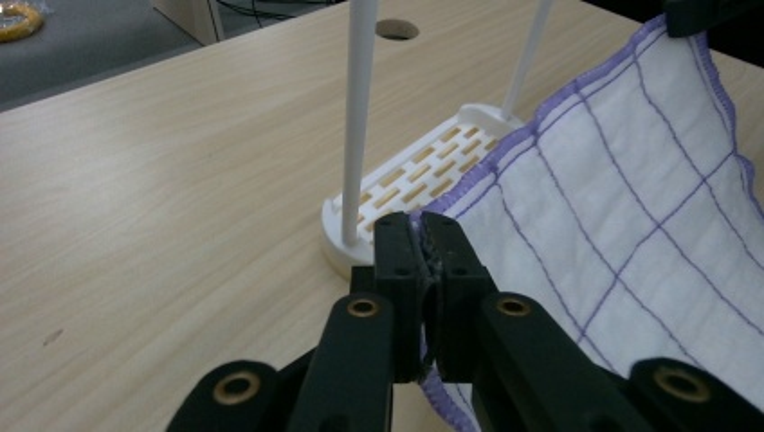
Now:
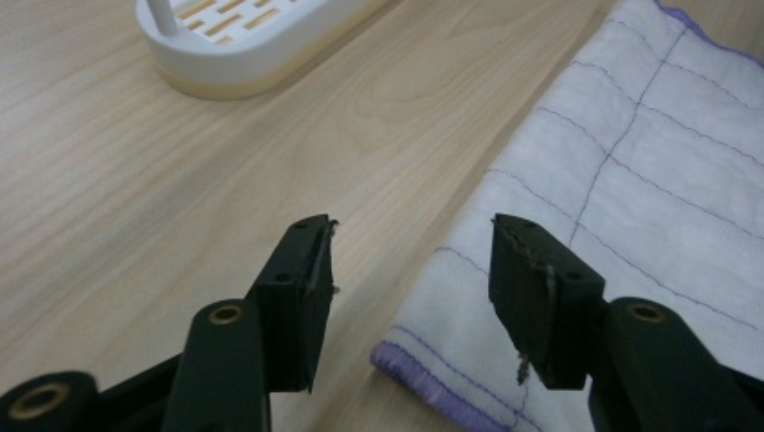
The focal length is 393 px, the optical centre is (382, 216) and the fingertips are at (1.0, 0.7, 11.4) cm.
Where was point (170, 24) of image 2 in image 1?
[352, 235]
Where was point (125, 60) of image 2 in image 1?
[300, 242]
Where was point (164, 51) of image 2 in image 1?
[342, 255]
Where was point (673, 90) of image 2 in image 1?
out of view
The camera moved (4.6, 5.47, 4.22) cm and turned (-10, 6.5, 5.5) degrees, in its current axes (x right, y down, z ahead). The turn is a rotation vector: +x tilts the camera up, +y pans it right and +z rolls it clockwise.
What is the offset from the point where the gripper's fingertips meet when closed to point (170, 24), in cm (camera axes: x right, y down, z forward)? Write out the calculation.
In image 1: (352, 235)
Lens distortion: small
With the camera's turn undone = (352, 235) rotated by (10, -6.5, -5.5) degrees = (305, 171)
Disparity in y = 171 - 24 = 147 px
Pixels from centre = 171 - 216 = -45 px
Depth = (focal length · move down - pixels from centre · move ahead) / disparity = (393 · 5.47 - (-45) · 4.22) / 147 = (2149.71 - (-189.9)) / 147 = 2339.61 / 147 = 15.9 cm
Right of the camera ≈ -8.7 cm
Down from the camera ≈ -7.9 cm
Offset = (right, down, depth) - fingertips = (-8.7, -7.9, 15.9) - (1.0, 0.7, 11.4) = (-9.7, -8.6, 4.5) cm
Is that point where the fingertips would close? no
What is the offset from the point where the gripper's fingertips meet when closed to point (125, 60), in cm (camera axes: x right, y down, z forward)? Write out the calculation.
In image 1: (300, 242)
Lens distortion: small
With the camera's turn undone = (300, 242) rotated by (10, -6.5, -5.5) degrees = (252, 183)
Disparity in x = 252 - 125 = 127 px
Pixels from centre = 252 - 382 = -130 px
Depth = (focal length · move right - pixels from centre · move ahead) / disparity = (393 · 4.6 - (-130) · 4.22) / 127 = (1807.8 - (-548.6)) / 127 = 2356.4 / 127 = 18.6 cm
Right of the camera ≈ -12.3 cm
Down from the camera ≈ -7.5 cm
Offset = (right, down, depth) - fingertips = (-12.3, -7.5, 18.6) - (1.0, 0.7, 11.4) = (-13.3, -8.2, 7.2) cm
Is that point where the fingertips would close? no
